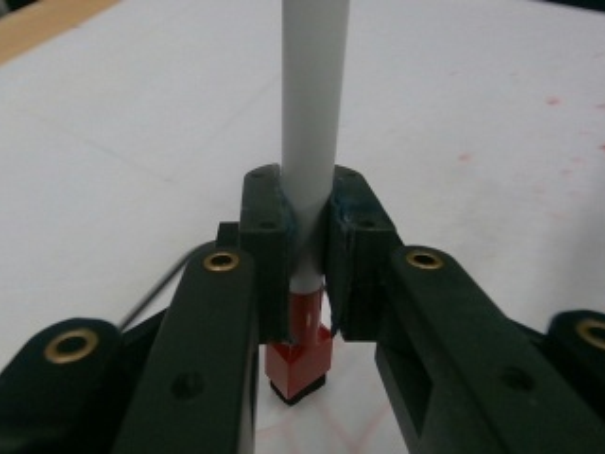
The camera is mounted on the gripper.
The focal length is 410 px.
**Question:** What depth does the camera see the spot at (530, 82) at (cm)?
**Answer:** 24.7

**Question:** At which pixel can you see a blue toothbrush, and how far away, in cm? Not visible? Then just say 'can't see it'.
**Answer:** can't see it

